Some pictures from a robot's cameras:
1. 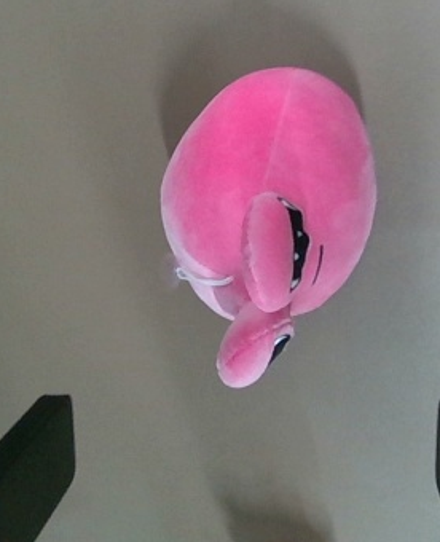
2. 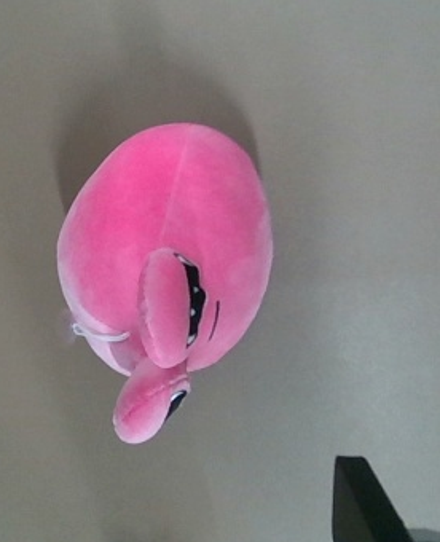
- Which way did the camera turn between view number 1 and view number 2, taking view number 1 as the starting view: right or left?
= right
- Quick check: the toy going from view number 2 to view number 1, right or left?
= right
